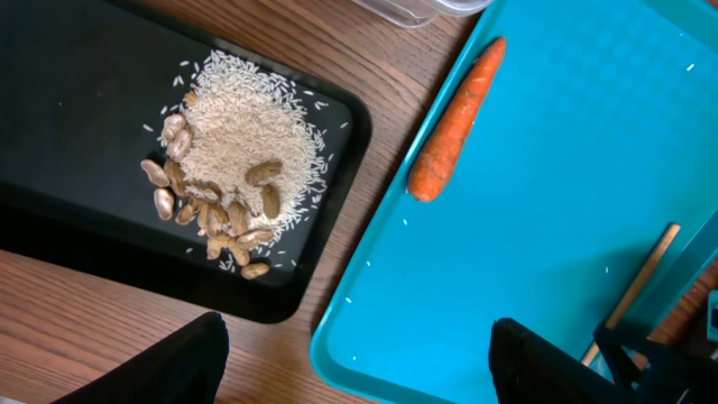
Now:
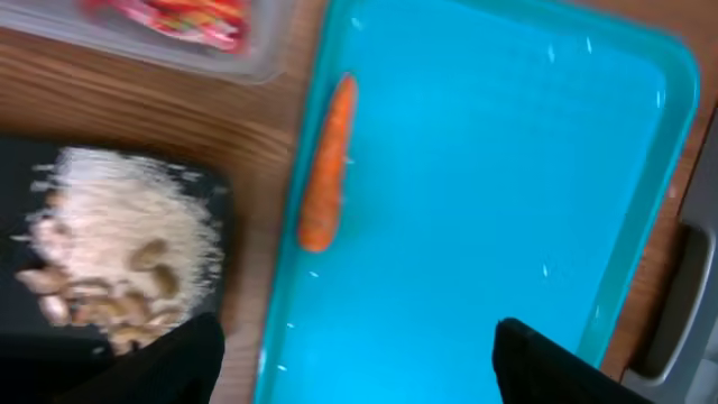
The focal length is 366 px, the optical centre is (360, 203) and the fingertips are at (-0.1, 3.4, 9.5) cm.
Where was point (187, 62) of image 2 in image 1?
out of view
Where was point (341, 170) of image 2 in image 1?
[469, 128]
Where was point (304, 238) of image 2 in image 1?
[414, 185]
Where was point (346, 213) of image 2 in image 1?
[455, 173]
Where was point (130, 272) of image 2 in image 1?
[243, 184]
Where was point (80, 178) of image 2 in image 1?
[218, 83]
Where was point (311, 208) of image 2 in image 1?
[433, 158]
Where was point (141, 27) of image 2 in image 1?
out of view
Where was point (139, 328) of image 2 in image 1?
[234, 238]
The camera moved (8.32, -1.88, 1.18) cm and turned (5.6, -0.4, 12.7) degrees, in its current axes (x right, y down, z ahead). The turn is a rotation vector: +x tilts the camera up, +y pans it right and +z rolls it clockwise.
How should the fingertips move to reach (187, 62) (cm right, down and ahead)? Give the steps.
Same point in image 1: out of view, so can't triangulate
Estimated depth ≈ 24.3 cm
Right of the camera = (x − centre x) × depth ÷ focal length = (187 − 360) × 24.3 ÷ 366 = -11.5 cm
Down from the camera = (y − centre y) × depth ÷ focal length = (62 − 203) × 24.3 ÷ 366 = -9.4 cm
From the fingertips = (right, down, depth) − fingertips = (-11.5, -9.4, 24.3) − (-0.1, 3.4, 9.5) = (-11.4, -12.8, 14.8) cm
Would the fingertips close on that exact spot? no
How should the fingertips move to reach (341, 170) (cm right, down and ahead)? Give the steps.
Same point in image 1: (469, 128)
Lens distortion: small
With the camera's turn undone = (469, 128) rotated by (-5.6, 0.4, -12.7) degrees = (455, 142)
Parallax in x = 455 − 341 = 114 px
Pixels from centre = 455 − 360 = 95 px
Depth = (focal length × move right − pixels from centre × move ahead) ÷ parallax = (366 × 8.32 − 95 × 1.18) ÷ 114 = (3045.12 − 112.1) ÷ 114 = 2933.02 ÷ 114 = 25.7 cm
Right of the camera = (x − centre x) × depth ÷ focal length = (341 − 360) × 25.7 ÷ 366 = -1.3 cm
Down from the camera = (y − centre y) × depth ÷ focal length = (170 − 203) × 25.7 ÷ 366 = -2.3 cm
From the fingertips = (right, down, depth) − fingertips = (-1.3, -2.3, 25.7) − (-0.1, 3.4, 9.5) = (-1.2, -5.7, 16.2) cm
Would the fingertips close on that exact spot? no
